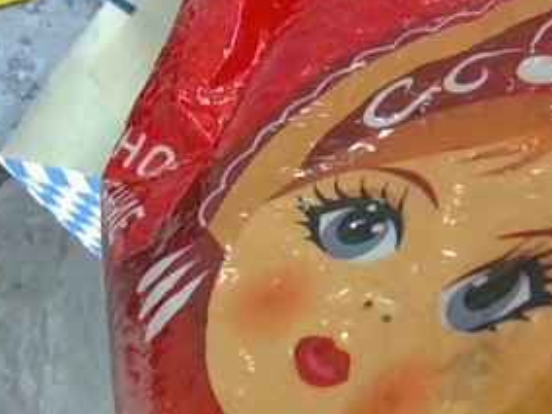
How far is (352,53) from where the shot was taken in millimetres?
108

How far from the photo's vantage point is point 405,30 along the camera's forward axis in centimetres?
10.5

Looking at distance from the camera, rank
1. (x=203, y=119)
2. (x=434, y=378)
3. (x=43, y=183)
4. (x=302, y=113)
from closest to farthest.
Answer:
(x=434, y=378) → (x=302, y=113) → (x=203, y=119) → (x=43, y=183)

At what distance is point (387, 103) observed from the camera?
0.307 ft

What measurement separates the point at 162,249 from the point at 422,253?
1.45 inches

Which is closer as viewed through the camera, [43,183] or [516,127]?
[516,127]

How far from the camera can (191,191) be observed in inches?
4.11

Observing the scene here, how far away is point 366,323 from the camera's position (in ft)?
0.229

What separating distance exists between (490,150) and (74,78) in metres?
0.334

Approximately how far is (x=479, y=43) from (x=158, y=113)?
5.9 cm

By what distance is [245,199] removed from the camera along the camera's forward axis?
0.092 m

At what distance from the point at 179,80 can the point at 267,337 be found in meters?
0.072

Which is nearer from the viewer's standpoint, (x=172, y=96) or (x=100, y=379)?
(x=172, y=96)

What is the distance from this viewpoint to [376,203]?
0.081 m

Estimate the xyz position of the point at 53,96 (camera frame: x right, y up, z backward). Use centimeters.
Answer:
(-10.5, 5.2, -37.6)

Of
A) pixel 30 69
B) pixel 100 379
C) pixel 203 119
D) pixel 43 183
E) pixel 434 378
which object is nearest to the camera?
pixel 434 378

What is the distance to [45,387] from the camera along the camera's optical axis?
607mm

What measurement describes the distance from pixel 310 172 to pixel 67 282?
603mm

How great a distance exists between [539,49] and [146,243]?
0.178ft

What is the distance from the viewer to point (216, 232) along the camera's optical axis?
0.090 m

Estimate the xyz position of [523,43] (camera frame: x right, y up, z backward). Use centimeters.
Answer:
(2.9, 1.9, -8.8)

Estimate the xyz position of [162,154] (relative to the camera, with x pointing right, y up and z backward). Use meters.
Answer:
(-0.017, 0.008, -0.122)
